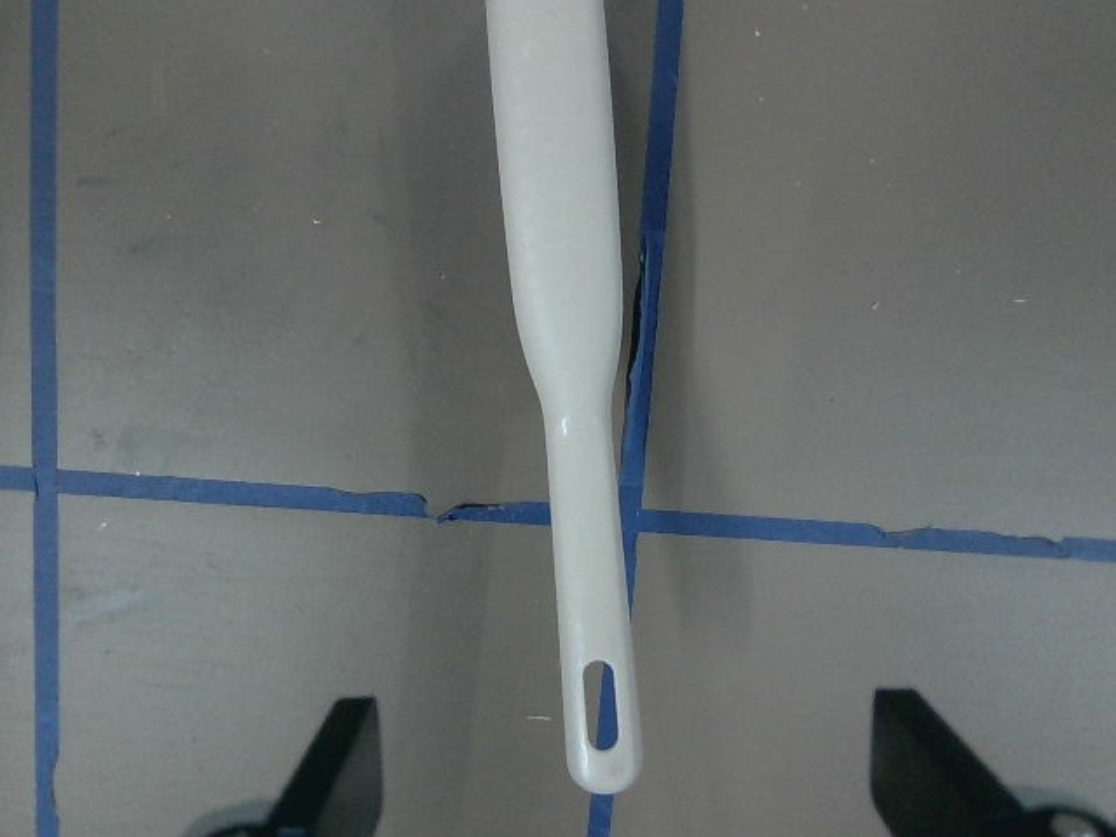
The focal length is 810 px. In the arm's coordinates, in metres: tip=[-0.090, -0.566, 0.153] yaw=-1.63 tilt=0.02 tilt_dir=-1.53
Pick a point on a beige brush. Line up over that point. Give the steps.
Beige brush: pixel (567, 262)
Where the gripper would land: (594, 573)
Offset right in the image ≈ -0.006 m
Offset up in the image ≈ 0.101 m
Image right, in the arm's axes = (cos(yaw), sin(yaw)) = (cos(-1.63), sin(-1.63)) = (-0.059, -0.998)
Image up, in the arm's axes = (-sin(yaw), cos(yaw)) = (0.998, -0.059)
Move = offset right * image right + offset up * image up = -0.006 * (-0.059, -0.998) + 0.101 * (0.998, -0.059) = (0.101, 0.000) m
New position = tip + move = (-0.090, -0.566) + (0.101, 0.000) = (0.011, -0.566) m
Length of the move = sqrt(0.101^2 + 0.000^2) = 0.101 m
Lined up before moving (within 0.02 m)? 0.101 >= 0.02, so no
